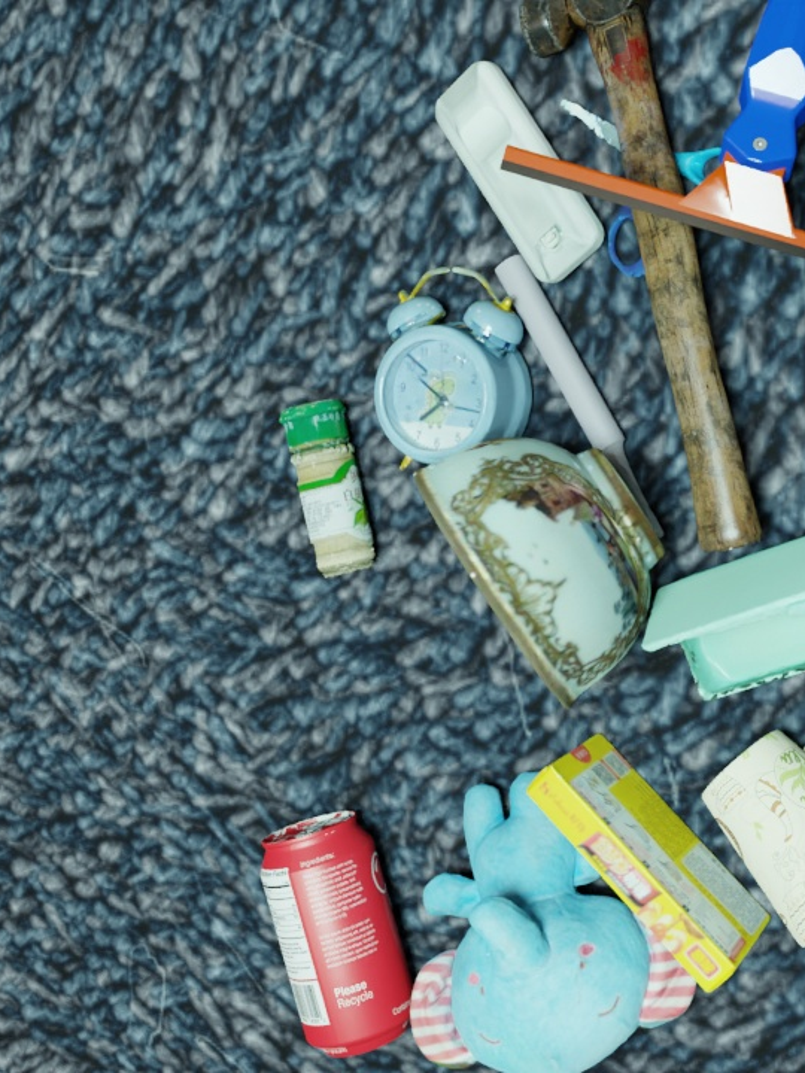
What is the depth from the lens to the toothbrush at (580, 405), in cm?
80.7
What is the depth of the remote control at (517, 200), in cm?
80.2
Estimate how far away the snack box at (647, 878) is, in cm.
79.4
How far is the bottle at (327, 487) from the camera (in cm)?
86.9
